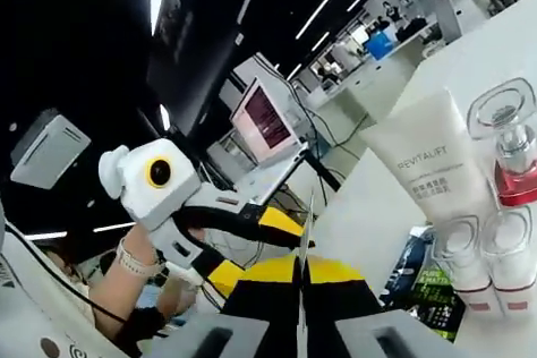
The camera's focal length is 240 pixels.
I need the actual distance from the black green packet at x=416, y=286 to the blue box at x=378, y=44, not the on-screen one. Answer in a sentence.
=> I'd say 272 cm.
